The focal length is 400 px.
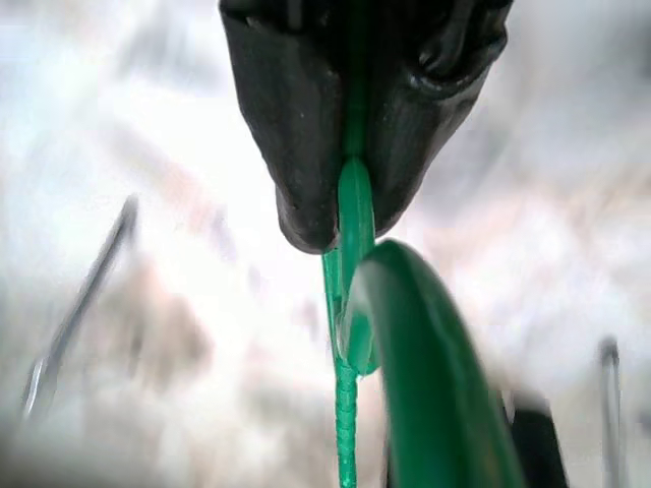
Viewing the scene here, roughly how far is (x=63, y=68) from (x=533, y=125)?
980 mm

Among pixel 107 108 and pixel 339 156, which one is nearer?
pixel 339 156

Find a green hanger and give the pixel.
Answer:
(351,305)

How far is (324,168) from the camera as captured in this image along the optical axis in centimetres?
6.9

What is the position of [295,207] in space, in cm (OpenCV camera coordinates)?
(-0.6, -0.7, 7.6)

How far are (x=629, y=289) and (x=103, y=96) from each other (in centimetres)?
117.6

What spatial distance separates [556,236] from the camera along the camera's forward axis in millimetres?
816

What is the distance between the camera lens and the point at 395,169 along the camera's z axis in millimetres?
66

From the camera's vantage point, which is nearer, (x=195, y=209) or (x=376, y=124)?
(x=376, y=124)

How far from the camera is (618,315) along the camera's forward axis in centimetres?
84.7

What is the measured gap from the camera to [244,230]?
3.045 feet

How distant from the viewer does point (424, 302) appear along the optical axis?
0.071 m

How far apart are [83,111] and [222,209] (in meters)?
0.368

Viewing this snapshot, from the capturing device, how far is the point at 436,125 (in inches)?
2.39

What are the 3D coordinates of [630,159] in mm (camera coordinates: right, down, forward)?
(607, -176, 799)

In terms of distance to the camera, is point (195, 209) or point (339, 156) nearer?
point (339, 156)

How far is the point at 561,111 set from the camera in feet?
2.627

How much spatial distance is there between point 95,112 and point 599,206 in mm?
1077
